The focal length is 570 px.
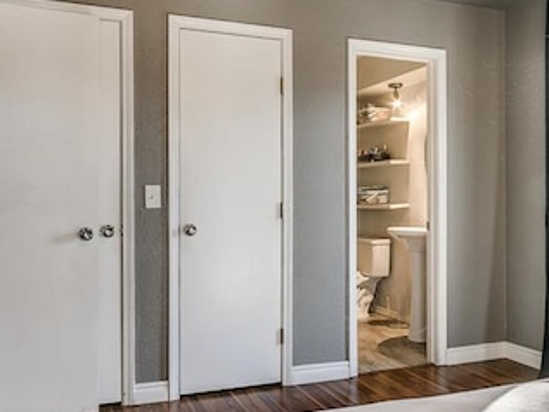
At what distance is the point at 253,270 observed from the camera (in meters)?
3.33

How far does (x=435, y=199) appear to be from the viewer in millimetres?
3758

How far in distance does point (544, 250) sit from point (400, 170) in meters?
1.92

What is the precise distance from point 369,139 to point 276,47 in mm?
2543

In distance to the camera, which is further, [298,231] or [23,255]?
[298,231]

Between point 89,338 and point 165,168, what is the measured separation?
946 mm

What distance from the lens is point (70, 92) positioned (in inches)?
113

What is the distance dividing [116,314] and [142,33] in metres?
1.50

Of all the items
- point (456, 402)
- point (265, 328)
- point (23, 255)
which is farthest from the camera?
point (265, 328)

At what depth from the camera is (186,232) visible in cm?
318

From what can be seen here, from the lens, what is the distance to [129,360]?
308 centimetres

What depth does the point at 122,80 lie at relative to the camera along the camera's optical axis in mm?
3048

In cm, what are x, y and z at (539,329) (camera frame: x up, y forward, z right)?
(-80, 363, 172)

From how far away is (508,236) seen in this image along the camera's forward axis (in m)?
3.87

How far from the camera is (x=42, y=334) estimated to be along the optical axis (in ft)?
9.28

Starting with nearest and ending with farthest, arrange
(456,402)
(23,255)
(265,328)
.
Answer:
1. (456,402)
2. (23,255)
3. (265,328)

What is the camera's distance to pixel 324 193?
3491mm

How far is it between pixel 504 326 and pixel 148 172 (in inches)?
104

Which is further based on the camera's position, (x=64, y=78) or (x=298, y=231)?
(x=298, y=231)

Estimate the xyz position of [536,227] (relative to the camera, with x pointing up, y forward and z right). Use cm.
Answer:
(-14, 363, 171)

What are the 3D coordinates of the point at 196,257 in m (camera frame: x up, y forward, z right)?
(-0.28, 3.22, -0.43)

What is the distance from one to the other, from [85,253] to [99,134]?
615 mm

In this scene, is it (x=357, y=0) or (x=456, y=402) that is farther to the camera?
(x=357, y=0)
